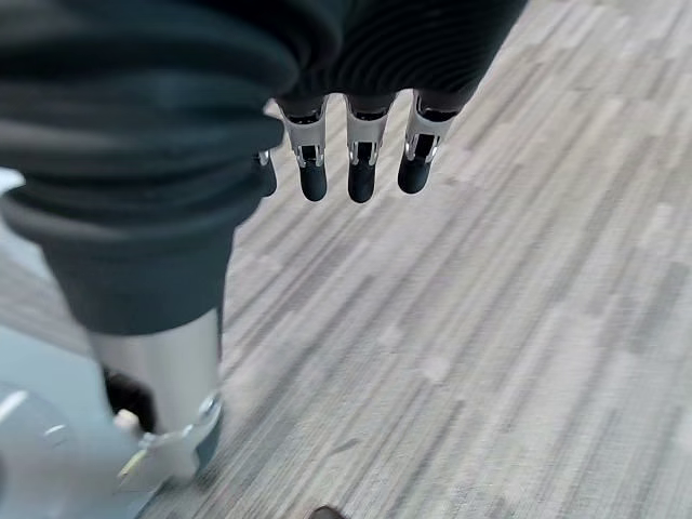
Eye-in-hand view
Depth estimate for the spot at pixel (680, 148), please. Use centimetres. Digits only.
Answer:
75.9
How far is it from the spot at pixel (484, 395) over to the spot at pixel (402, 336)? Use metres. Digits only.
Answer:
0.173
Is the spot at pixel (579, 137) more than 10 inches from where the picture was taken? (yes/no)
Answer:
yes
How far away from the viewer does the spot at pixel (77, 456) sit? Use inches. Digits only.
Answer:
18.0
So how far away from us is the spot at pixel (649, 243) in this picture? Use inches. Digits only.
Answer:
26.4
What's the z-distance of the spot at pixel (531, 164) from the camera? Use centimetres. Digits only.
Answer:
81.5
